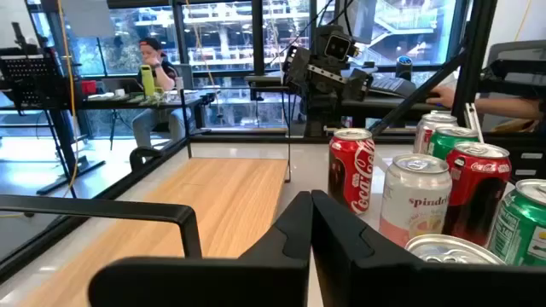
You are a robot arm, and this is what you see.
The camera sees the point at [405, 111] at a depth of 0.73m.
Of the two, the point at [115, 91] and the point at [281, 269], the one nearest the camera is the point at [281, 269].
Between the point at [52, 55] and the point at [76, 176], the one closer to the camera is the point at [52, 55].
